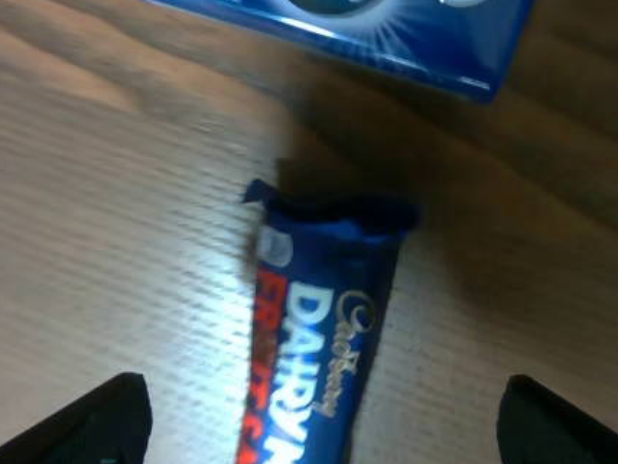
(1) For my depth test, please say which of pixel (x=507, y=177) and the blue packet located at (x=331, y=7) is the farther object.
Solution: Pixel (x=507, y=177)
(2) I need to know if pixel (x=480, y=146) is closer than 20 centimeters to the camera. (yes/no)
Solution: Yes
(3) i need the depth for pixel (x=194, y=0)
Measure in centimetres. A rough figure will do.
Solution: 9 centimeters
(4) Straight-line distance, the blue packet located at (x=331, y=7) to pixel (x=55, y=51) in centimetres? A rough figure will do.
Solution: 8 centimeters
(5) What is the distance between the camera and pixel (x=251, y=145) in centimetres? A rough figure will do.
Solution: 12 centimeters
(6) Let me know the depth of pixel (x=361, y=233). Measure in centimetres. A rough figure will do.
Solution: 10 centimeters
(7) I want to know how far pixel (x=247, y=414) is from the camera. Measure in centimetres. A rough figure will do.
Solution: 12 centimeters
(8) Give me the range from the camera to pixel (x=55, y=51). Measure in centimetres. A rough figure will do.
Solution: 12 centimeters
